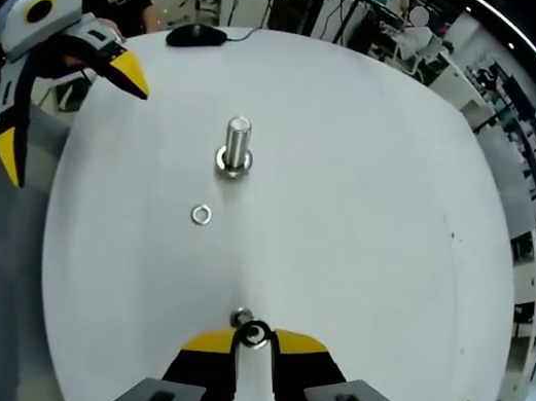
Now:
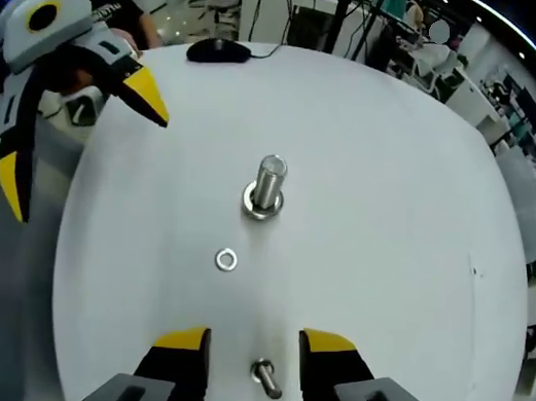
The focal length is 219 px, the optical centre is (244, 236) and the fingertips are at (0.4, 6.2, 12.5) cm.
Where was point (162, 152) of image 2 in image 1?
[142, 124]
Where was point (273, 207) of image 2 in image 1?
[243, 166]
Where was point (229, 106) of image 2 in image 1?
[205, 83]
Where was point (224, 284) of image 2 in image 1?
[199, 239]
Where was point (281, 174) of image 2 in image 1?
[246, 130]
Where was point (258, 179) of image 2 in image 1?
[228, 139]
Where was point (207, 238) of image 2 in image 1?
[183, 196]
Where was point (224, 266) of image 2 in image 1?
[200, 220]
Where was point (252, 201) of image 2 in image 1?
[224, 161]
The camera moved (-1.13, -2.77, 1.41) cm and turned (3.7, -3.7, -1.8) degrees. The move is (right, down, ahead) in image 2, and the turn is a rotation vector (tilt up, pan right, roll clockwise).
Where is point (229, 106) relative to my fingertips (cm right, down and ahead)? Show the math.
Match in image 1: (205, 83)
Lens distortion: too large to triangulate
Depth by eye ~ 24.4 cm
Right of the camera ~ -1.9 cm
Down from the camera ~ -16.6 cm
From the fingertips = (right, down, depth) - fingertips = (-1.9, -16.6, 24.4) - (0.4, 6.2, 12.5) = (-2.3, -22.8, 11.9) cm
Would closing now pinch that exact spot? no
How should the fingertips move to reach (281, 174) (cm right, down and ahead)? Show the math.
Match in image 1: (246, 130)
Lens distortion: too large to triangulate
Depth by eye ~ 13.9 cm
Right of the camera ~ 2.4 cm
Down from the camera ~ -4.1 cm
From the fingertips = (right, down, depth) - fingertips = (2.4, -4.1, 13.9) - (0.4, 6.2, 12.5) = (2.0, -10.3, 1.4) cm
Would closing now pinch that exact spot? no
